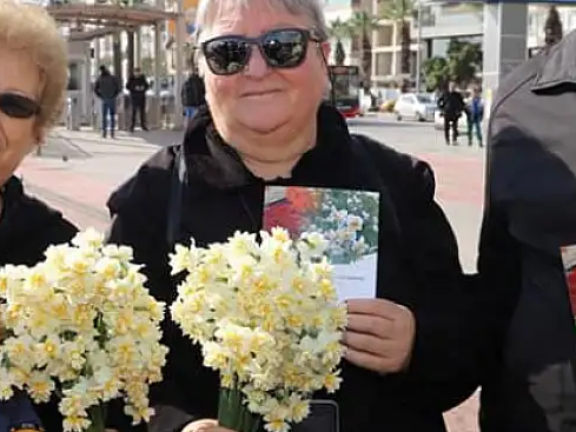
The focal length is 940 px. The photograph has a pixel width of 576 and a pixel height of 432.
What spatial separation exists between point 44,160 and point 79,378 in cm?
1880

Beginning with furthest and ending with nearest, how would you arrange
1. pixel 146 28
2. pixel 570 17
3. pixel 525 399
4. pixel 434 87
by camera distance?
pixel 434 87 → pixel 570 17 → pixel 146 28 → pixel 525 399

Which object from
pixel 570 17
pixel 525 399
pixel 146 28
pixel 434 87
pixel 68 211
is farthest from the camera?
pixel 434 87

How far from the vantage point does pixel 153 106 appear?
3086cm

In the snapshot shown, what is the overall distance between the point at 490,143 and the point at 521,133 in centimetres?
11

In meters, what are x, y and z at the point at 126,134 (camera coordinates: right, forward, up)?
(-5.02, 28.69, 2.52)

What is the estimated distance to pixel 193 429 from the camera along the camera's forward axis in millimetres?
1967

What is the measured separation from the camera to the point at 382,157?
2.32m

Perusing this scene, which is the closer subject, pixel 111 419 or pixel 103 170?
pixel 111 419

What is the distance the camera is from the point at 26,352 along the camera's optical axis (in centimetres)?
175

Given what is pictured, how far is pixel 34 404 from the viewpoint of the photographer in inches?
82.1

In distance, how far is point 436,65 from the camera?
7410cm

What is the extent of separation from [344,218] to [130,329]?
2.00 feet

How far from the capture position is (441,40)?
8064 cm

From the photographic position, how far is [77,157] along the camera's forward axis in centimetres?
2068

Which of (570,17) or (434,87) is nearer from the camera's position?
(570,17)

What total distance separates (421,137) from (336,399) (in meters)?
30.2

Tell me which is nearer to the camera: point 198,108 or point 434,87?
point 198,108

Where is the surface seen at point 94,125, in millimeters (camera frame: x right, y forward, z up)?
(-6655, 31725, 3121)

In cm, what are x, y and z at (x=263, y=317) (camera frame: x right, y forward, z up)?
(-5, 167, -18)

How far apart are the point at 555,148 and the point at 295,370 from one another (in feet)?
2.57

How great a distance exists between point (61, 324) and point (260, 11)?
35.6 inches

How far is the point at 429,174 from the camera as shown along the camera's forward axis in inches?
92.6
